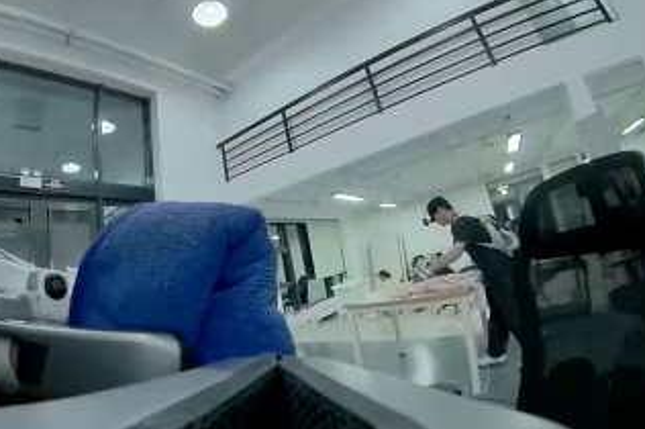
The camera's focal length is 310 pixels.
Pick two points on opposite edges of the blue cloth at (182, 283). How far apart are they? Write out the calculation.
Real size ≈ 6.3 cm
Opposite edges: (182, 203), (182, 340)
Apparent size = 340 - 203 = 137 px
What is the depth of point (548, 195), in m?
0.534
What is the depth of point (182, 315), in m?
0.123
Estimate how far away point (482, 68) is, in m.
3.012
